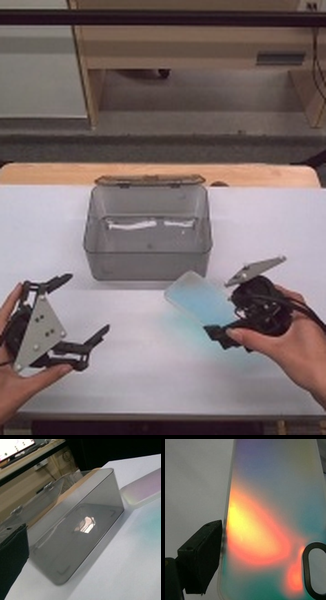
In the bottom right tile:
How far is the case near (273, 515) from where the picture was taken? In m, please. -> 0.089 m.
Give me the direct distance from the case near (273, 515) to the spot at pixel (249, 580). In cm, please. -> 4.0 cm.
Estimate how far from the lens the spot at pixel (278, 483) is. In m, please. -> 0.098 m.
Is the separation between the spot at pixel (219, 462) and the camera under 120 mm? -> No.
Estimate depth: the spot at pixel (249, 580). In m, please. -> 0.079 m.
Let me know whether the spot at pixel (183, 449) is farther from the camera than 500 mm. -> No.
